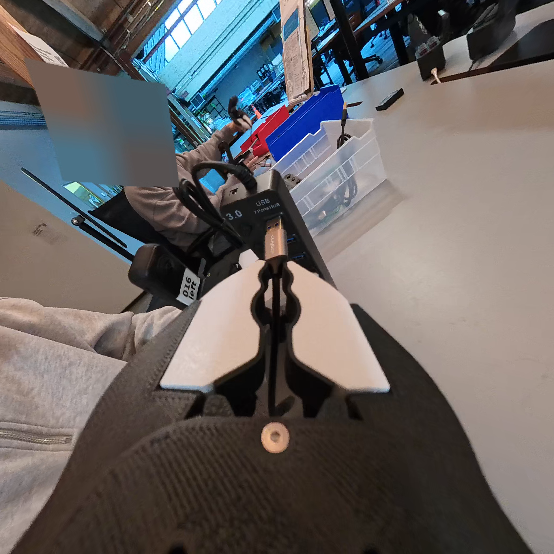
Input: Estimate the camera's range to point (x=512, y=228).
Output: That's 0.228 m.
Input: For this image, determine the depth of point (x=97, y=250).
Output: The camera is 3.699 m from point (x=97, y=250).
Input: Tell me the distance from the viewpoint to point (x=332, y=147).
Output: The depth is 0.533 m.
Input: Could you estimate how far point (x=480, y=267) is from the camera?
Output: I'd estimate 0.224 m.
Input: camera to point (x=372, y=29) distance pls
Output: Roughly 2.278 m from the viewpoint.
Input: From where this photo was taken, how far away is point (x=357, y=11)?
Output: 3.340 m, roughly.
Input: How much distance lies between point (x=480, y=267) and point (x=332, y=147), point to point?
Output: I get 0.428 m.
